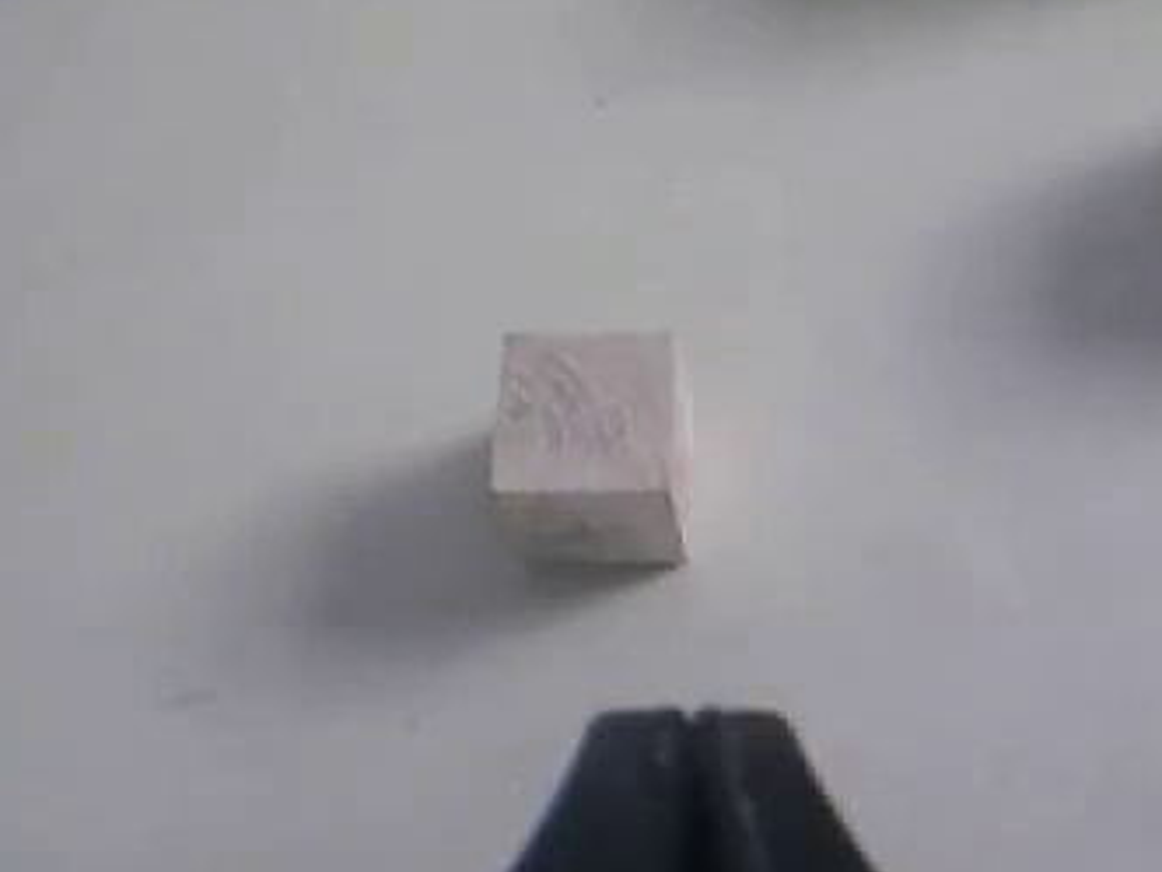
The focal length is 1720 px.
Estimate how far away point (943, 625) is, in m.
0.380
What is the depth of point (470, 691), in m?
0.385
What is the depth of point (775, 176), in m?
0.440
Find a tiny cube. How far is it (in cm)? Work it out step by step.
Position in the image: (589, 443)
Edge pixels: (589, 334), (589, 562)
Size in the image = 562 - 334 = 228 px
True size ≈ 5.2 cm
Distance from the camera = focal length * true size / size in the image = 1720 * 5.2 / 228 = 39.2 cm
